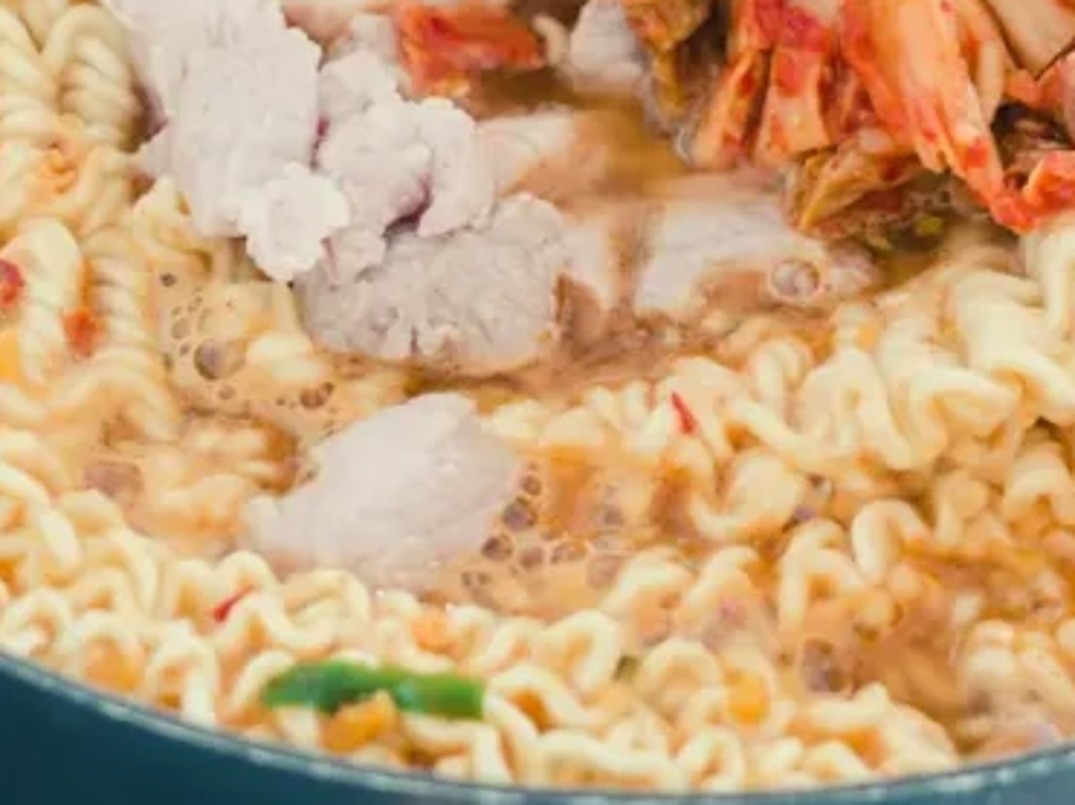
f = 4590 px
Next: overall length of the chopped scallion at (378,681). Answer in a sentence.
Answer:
A ruler laid along the chopped scallion at (378,681) would read about 2.3 centimetres.
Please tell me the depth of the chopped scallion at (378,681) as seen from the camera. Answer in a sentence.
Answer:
The chopped scallion at (378,681) has a depth from the camera of 48.5 centimetres.
